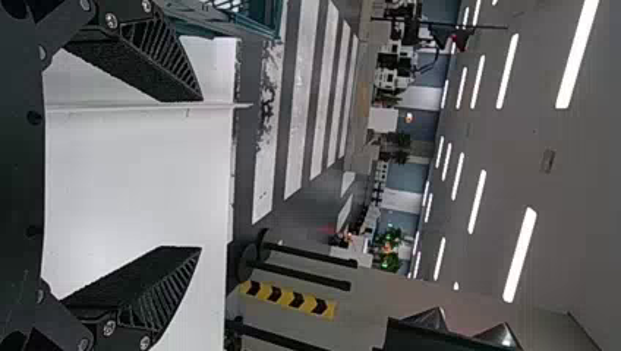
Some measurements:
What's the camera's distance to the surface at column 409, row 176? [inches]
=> 546.0 in
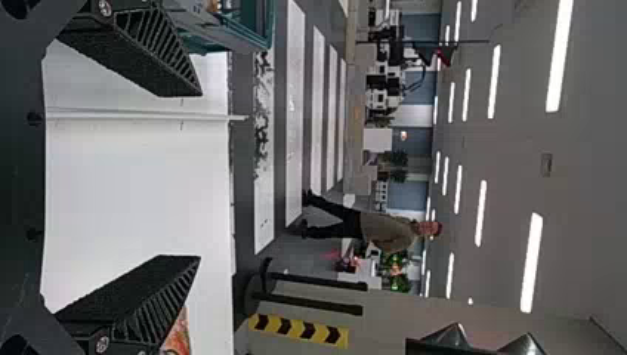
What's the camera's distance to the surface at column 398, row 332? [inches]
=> 95.8 in
